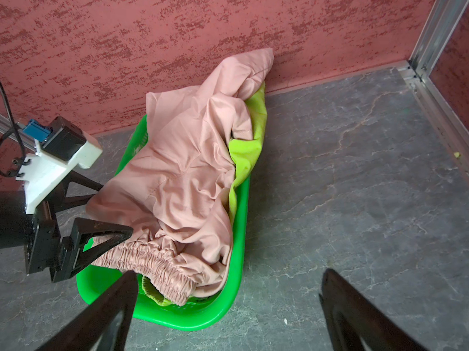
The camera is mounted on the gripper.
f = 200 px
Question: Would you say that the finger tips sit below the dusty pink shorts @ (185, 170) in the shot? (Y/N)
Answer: Y

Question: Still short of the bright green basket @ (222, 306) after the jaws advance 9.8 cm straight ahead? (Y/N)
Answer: N

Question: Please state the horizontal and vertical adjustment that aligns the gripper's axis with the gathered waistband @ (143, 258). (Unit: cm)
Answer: 11.2 cm to the left, then 13.8 cm down

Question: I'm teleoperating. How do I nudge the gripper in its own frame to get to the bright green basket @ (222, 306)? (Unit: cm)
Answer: 0.2 cm to the left, then 14.0 cm down, then 7.2 cm forward

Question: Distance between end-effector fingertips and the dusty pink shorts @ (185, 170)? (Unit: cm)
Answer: 26.8 cm

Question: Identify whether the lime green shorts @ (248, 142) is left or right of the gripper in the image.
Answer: right

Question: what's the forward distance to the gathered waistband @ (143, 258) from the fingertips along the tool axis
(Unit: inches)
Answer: 5.3 in

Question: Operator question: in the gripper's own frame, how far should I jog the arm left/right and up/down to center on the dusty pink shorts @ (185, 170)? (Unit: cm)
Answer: 6.7 cm to the left, then 6.9 cm down

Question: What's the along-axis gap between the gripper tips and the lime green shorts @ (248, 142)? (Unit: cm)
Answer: 20.1 cm

